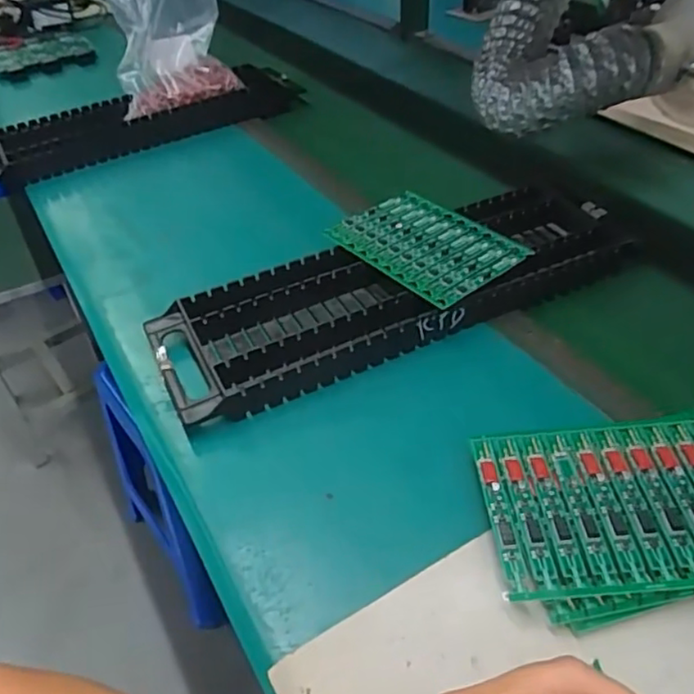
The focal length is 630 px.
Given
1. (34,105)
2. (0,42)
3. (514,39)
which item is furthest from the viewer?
(0,42)

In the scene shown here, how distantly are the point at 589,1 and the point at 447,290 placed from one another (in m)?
0.697

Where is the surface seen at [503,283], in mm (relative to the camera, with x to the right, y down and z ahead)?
(137, -55, 548)

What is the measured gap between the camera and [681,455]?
1.355 ft

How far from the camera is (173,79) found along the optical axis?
0.904 metres

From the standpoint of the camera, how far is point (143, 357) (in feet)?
1.886

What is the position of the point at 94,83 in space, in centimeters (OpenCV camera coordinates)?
(-46.2, -48.3, 114.7)

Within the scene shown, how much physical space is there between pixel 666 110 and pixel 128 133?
0.731m

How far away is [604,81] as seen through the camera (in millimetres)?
657

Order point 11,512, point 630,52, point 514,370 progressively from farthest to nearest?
point 11,512 → point 630,52 → point 514,370

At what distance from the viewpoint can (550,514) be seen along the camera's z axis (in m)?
0.394

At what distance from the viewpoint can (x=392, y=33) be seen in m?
1.240

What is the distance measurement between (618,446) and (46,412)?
1.317 meters

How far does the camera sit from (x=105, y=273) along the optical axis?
0.671m

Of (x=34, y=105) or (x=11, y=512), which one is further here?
(x=11, y=512)

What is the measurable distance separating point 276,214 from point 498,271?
11.20 inches

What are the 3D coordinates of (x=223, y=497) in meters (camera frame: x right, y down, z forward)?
(-0.090, 0.110, 0.458)

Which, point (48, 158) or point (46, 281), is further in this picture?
point (46, 281)

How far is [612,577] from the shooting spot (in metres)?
0.361

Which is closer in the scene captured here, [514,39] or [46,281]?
[514,39]

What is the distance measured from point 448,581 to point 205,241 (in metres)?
0.465

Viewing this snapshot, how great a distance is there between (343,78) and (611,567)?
0.945 metres

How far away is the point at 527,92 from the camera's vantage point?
675 mm
